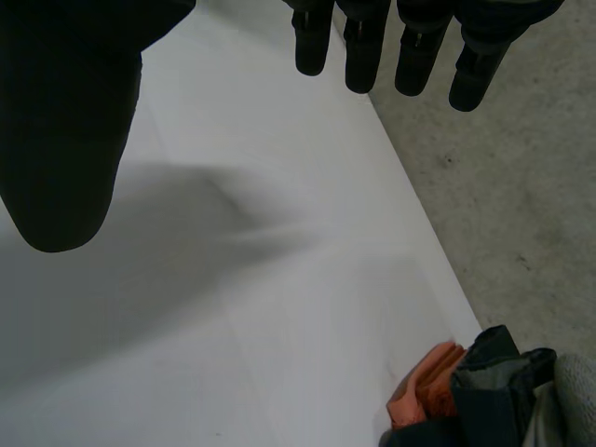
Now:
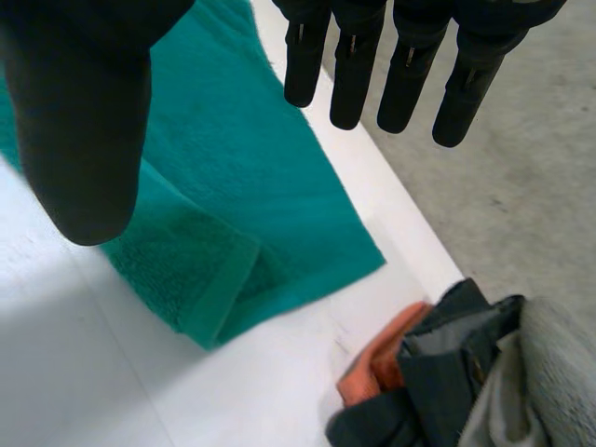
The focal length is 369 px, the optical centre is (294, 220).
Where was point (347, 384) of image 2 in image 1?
[397, 407]
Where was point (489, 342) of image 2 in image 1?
[526, 387]
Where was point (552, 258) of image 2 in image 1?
[569, 320]
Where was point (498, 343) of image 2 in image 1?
[534, 390]
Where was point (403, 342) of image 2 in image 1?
[454, 374]
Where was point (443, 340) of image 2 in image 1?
[494, 378]
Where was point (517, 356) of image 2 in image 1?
[553, 404]
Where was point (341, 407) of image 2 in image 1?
[390, 428]
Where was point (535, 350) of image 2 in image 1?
[576, 402]
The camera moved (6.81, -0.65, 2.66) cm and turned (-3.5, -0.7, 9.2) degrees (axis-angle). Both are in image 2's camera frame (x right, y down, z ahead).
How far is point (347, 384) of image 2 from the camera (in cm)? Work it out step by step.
In image 1: (397, 407)
Lens distortion: small
Corrected for the turn = (397, 407) rotated by (3.5, 0.7, -9.2) degrees = (425, 362)
Parallax in x = 425 - 347 = 78 px
Pixels from centre = 425 - 294 = 131 px
Depth = (focal length × move right - pixels from centre × move ahead) / parallax = (369 × 6.81 - 131 × 2.66) / 78 = (2512.89 - 348.46) / 78 = 2164.43 / 78 = 27.7 cm
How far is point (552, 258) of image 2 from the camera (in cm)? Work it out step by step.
In image 1: (569, 320)
Lens distortion: small
Corrected for the turn = (569, 320) rotated by (3.5, 0.7, -9.2) degrees = (584, 252)
Parallax in x = 584 - 552 = 32 px
Pixels from centre = 584 - 294 = 290 px
Depth = (focal length × move right - pixels from centre × move ahead) / parallax = (369 × 6.81 - 290 × 2.66) / 32 = (2512.89 - 771.4) / 32 = 1741.49 / 32 = 54.4 cm
